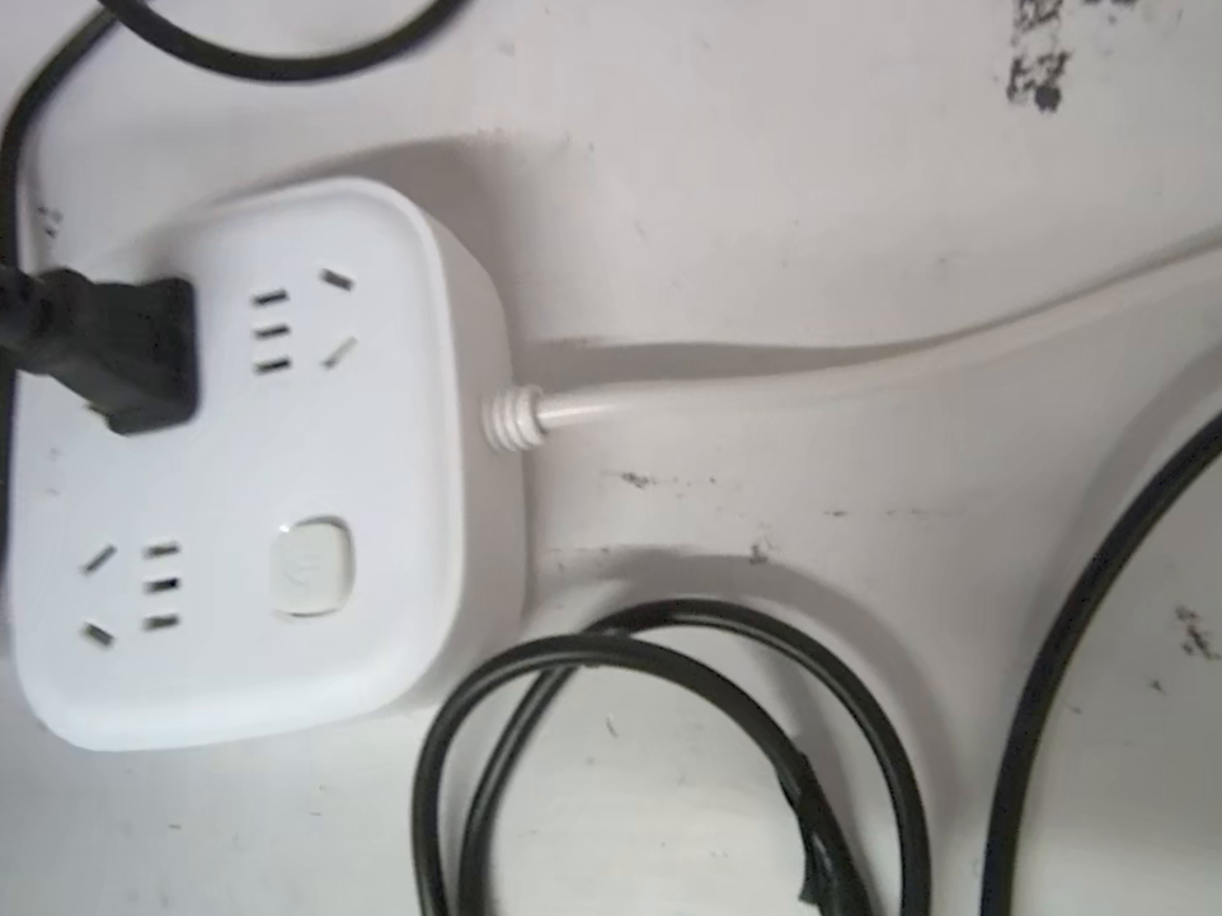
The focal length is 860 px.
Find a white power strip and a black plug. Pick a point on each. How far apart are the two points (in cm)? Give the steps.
White power strip: pixel (272, 568), depth ≈ 15.4 cm
Black plug: pixel (111, 339), depth ≈ 14.9 cm
Difference in the image plane ≈ 4.6 cm
Depth difference = 15.4 − 14.9 = 0.5 cm
Straight-line distance = √(difference in the image plane² + depth difference²) = √(4.6² + 0.5²) = 4.6 cm
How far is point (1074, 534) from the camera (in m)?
0.155
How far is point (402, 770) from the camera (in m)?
0.175
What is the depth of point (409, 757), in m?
0.176
